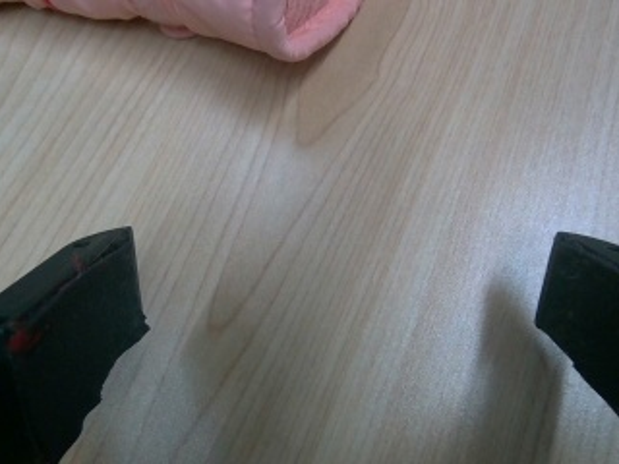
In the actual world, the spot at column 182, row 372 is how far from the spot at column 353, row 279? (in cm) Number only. 5.0
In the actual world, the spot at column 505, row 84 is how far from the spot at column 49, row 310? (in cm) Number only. 13.1
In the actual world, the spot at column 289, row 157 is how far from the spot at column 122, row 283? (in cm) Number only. 6.1
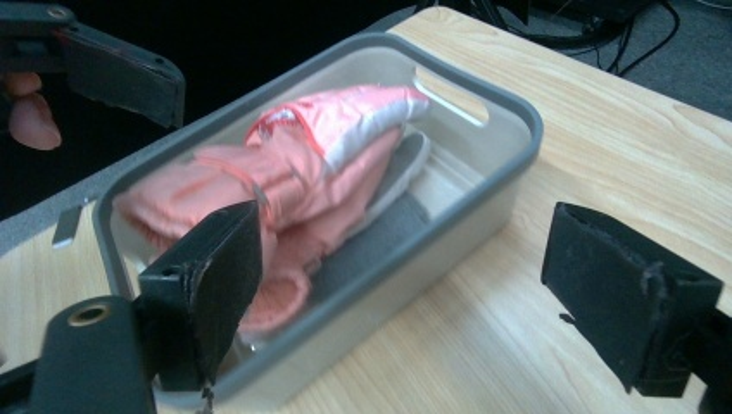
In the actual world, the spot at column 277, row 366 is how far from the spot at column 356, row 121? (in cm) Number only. 14.4
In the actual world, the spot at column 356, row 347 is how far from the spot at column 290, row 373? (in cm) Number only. 5.6
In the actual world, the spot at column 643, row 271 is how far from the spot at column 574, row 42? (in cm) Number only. 150.9
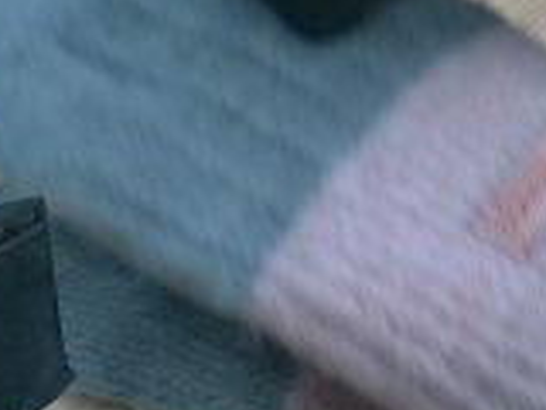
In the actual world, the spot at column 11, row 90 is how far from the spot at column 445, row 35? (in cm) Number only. 7.7
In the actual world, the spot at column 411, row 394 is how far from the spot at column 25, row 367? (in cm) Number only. 5.3
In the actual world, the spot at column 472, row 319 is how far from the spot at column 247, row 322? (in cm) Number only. 3.4
